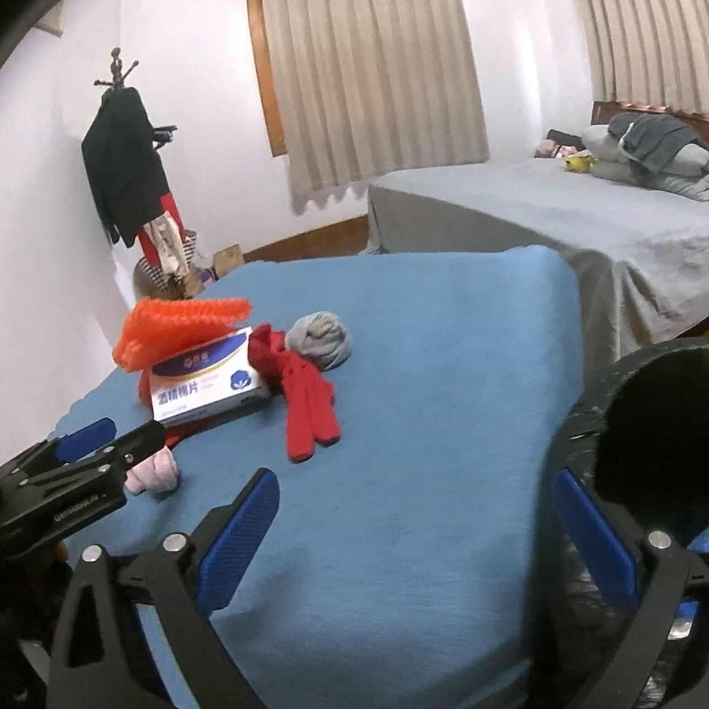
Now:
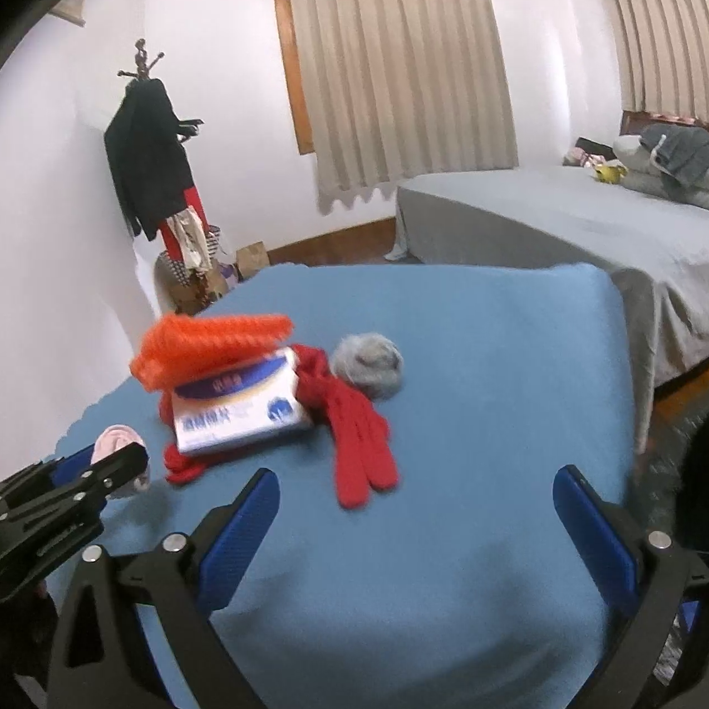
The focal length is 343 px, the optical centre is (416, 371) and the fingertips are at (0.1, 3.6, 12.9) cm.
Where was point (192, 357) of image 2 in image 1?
[165, 336]
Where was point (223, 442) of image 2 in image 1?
[193, 411]
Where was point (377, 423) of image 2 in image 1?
[324, 388]
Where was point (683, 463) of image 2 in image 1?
[617, 415]
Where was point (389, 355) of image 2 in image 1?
[334, 328]
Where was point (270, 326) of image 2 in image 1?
[232, 308]
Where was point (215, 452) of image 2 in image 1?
[186, 422]
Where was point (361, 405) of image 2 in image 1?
[311, 373]
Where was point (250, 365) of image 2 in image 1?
[215, 344]
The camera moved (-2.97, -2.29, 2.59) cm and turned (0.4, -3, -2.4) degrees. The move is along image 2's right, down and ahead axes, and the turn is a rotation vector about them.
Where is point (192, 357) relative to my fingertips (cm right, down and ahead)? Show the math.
Match in image 1: (165, 336)
Lens distortion: too large to triangulate
Estimated depth ≈ 17.6 cm
Right of the camera ≈ -13.6 cm
Down from the camera ≈ -0.9 cm
Offset = (right, down, depth) − fingertips = (-13.6, -0.9, 17.6) − (0.1, 3.6, 12.9) = (-13.7, -4.5, 4.7) cm
Between the fingers? no
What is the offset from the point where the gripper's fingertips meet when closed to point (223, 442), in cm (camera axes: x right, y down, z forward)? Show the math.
Match in image 1: (193, 411)
Lens distortion: too large to triangulate
Estimated depth ≈ 20.5 cm
Right of the camera ≈ -13.2 cm
Down from the camera ≈ 4.8 cm
Offset = (right, down, depth) − fingertips = (-13.2, 4.8, 20.5) − (0.1, 3.6, 12.9) = (-13.3, 1.2, 7.6) cm
Between the fingers? no
